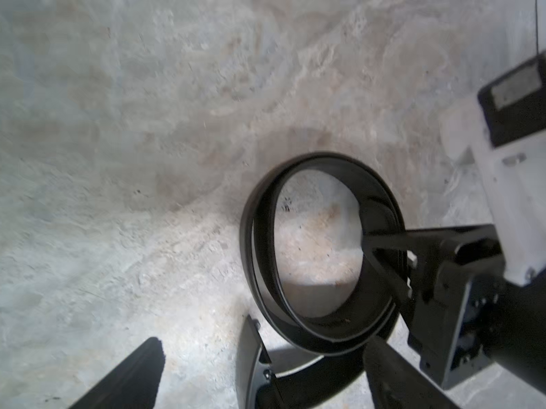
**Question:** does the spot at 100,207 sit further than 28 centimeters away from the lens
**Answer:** no

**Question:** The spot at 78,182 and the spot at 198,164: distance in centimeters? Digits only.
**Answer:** 7.8

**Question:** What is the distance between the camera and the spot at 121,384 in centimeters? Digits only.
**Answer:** 6.4

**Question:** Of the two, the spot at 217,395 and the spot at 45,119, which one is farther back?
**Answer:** spot at 217,395

